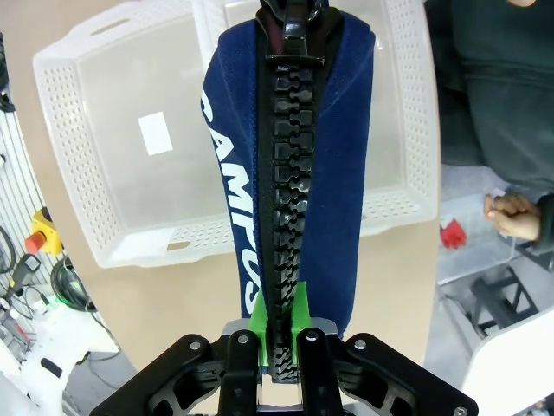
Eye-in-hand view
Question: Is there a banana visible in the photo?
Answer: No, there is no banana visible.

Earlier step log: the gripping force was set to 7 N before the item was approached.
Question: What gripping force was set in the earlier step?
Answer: 7 N

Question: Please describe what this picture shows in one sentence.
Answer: A robotic gripper with green-tipped fingers is positioned at a dark blue fabric item with white lettering and a black zipper-like strip, above white plastic baskets on a tan surface.

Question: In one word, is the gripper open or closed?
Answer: Closed

Question: Work out how far the spot at <425, 113> is from the spot at <120, 48>. (in cm)
Answer: 36.5 centimeters

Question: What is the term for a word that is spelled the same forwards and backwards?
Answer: A palindrome

Question: Which object has the greater depth, the spot at <271, 159> or the spot at <151, 208>?
Answer: the spot at <151, 208>

